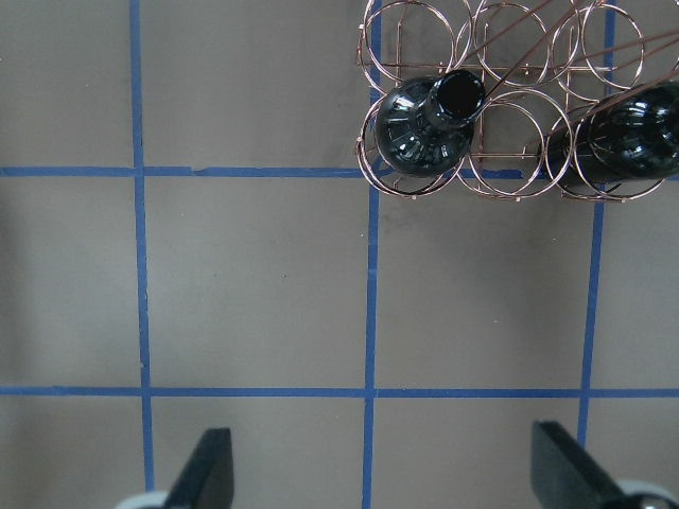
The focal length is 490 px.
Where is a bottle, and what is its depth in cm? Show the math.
Location: (408, 145)
Edge pixels: (380, 106), (473, 133)
Span in the image = √((473 - 380)² + (133 - 106)²) = 97 px
Actual span ≈ 6.8 cm
Depth = focal length · actual span / span in the image = 490 · 6.8 / 97 = 34.4 cm
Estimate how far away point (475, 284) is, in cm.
52.6
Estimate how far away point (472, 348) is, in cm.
53.5
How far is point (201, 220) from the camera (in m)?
0.515
